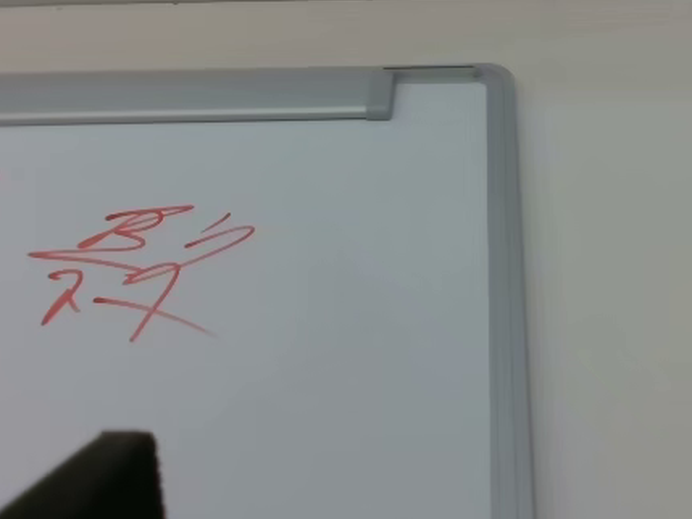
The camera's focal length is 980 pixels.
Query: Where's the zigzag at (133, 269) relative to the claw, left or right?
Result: left
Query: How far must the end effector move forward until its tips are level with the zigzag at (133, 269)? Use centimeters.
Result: 36.2cm
